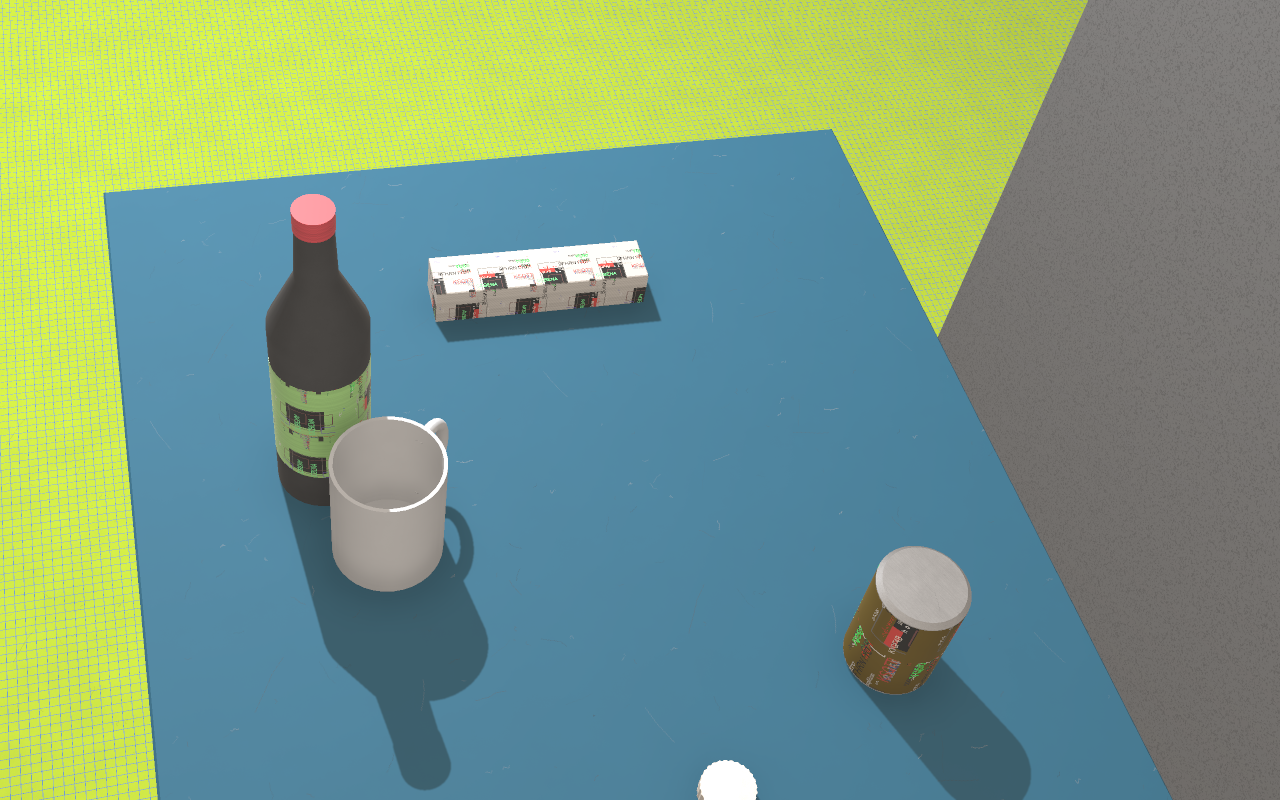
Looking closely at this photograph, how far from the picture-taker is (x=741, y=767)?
1112mm

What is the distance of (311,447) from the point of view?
1.158 metres

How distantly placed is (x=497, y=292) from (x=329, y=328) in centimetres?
29.9

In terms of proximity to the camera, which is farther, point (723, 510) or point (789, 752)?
point (723, 510)

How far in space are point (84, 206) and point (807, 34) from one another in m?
1.284

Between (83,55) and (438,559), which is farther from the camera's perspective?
(83,55)

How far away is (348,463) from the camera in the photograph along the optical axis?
1.161 m

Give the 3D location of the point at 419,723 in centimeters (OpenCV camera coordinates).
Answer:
(-16.5, 24.1, 111.4)

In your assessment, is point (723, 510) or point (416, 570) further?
point (723, 510)

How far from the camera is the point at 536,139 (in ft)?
7.965

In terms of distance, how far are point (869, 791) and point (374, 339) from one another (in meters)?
0.579

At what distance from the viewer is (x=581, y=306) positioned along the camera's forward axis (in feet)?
4.567

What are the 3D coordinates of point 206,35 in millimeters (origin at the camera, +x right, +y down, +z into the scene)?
(-719, -604, 2475)

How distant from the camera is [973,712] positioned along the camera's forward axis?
46.63 inches

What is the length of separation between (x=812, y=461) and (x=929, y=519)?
4.45 inches

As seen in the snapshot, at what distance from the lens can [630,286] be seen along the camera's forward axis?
1387mm

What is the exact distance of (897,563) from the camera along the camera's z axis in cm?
112.9

